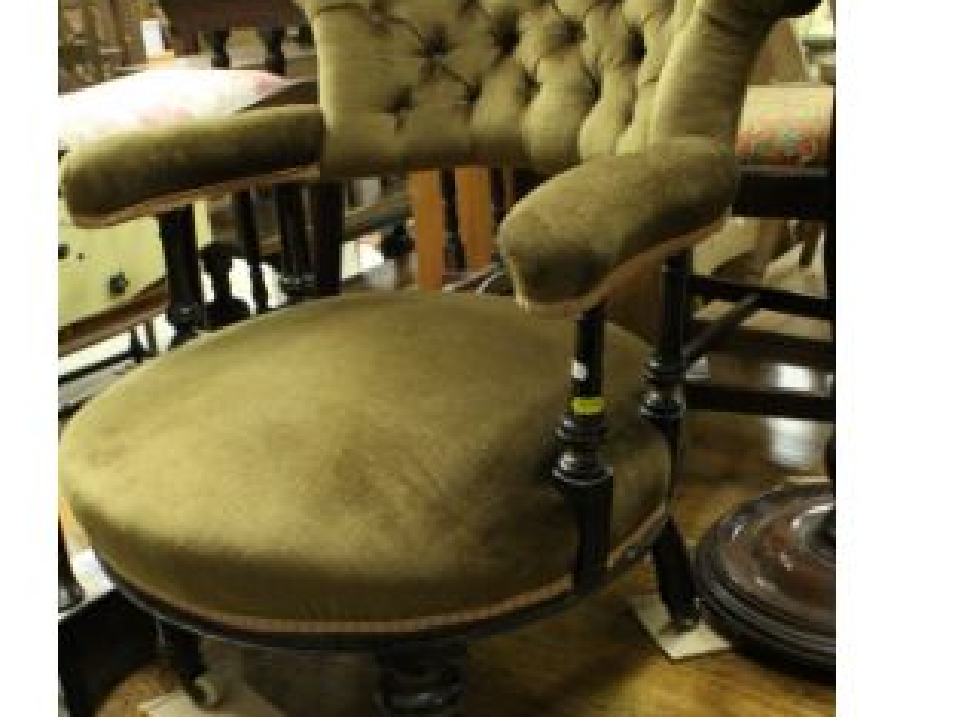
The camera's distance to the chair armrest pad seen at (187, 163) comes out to 1.30 m.
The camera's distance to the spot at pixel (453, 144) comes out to 1.56 m.
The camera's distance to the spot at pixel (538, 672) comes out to 1.47 m.
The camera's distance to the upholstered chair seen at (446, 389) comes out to 1.15 m.
